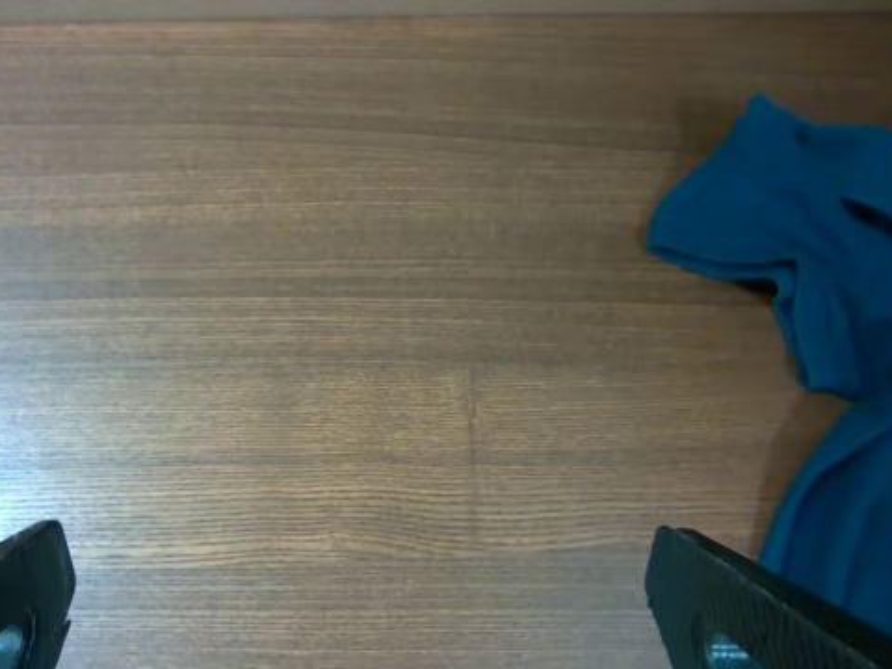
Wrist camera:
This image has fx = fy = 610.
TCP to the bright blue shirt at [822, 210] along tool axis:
29.5cm
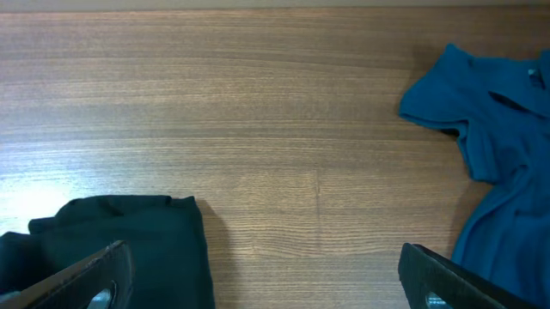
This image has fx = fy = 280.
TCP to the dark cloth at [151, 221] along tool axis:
16.3cm
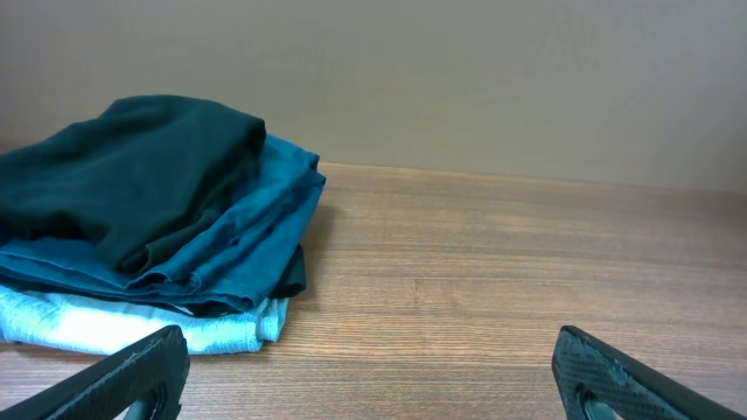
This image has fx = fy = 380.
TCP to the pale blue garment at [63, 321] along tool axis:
13.8cm
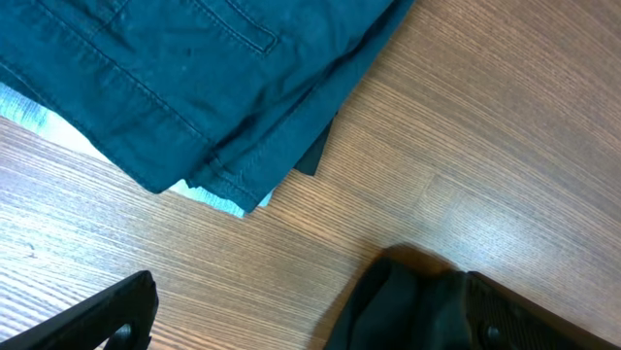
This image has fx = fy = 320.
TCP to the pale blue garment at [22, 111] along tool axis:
12.5cm
